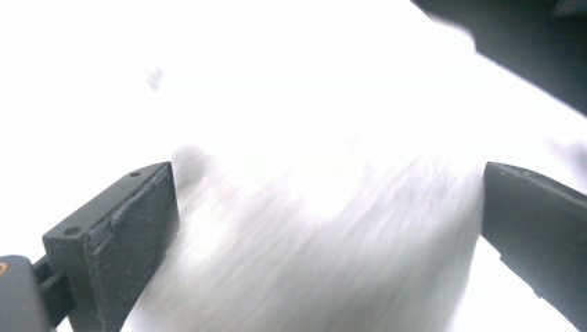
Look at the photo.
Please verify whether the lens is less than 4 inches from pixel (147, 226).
yes
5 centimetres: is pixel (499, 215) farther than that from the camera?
yes
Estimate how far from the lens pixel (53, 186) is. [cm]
Looks like 13.4 centimetres.
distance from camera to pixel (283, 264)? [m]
Roughly 0.080 metres from the viewpoint.
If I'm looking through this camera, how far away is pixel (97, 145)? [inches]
Roughly 6.2 inches.
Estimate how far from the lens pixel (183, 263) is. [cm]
Estimated at 8.3 centimetres.
